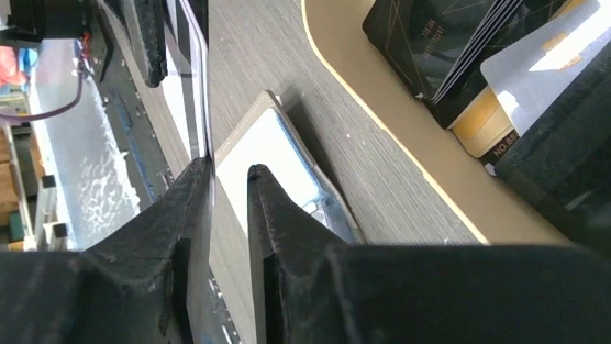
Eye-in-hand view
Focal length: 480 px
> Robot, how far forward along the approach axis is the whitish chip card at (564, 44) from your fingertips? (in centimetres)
3.7
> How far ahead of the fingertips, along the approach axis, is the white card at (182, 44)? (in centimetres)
2.0
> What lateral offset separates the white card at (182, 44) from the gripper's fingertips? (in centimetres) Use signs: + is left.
1.3
